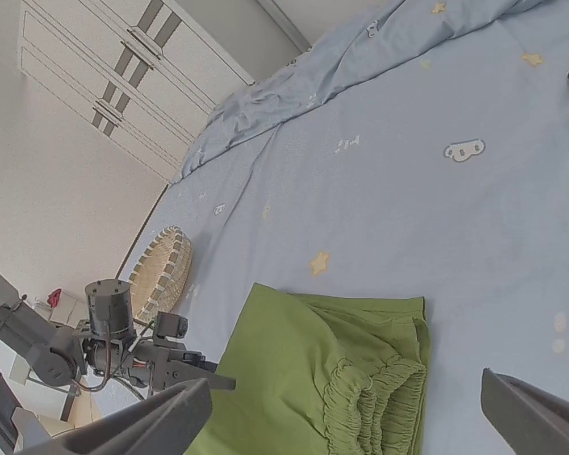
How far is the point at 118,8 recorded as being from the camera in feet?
4.014

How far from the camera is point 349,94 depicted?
2.077 feet

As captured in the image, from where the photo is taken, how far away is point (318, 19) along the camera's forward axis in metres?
1.469

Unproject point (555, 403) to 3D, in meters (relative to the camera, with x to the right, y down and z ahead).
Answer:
(0.067, 0.045, 0.047)

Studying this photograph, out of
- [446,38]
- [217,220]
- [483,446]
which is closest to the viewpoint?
[483,446]

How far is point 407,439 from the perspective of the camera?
0.190 meters

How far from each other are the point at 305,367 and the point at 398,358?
0.081m

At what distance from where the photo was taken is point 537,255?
194mm

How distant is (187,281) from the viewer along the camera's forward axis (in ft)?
2.175

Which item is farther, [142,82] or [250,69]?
[142,82]

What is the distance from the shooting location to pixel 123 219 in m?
2.649

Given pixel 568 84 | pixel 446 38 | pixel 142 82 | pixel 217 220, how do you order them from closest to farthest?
1. pixel 568 84
2. pixel 446 38
3. pixel 217 220
4. pixel 142 82

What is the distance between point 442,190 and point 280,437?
1.028 ft

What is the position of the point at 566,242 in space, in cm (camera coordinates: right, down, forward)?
(23.5, 1.1, 17.8)

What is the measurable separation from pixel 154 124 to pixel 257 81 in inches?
37.73

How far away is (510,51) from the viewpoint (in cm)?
34.0

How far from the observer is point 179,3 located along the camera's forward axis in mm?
1153

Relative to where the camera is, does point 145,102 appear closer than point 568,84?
No

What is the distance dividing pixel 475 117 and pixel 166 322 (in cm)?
48.8

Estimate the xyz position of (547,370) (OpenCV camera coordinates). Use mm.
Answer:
(186, 105, 146)

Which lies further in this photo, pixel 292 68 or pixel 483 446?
pixel 292 68

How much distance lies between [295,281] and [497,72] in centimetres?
43.5

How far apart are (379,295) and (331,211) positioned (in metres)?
0.172
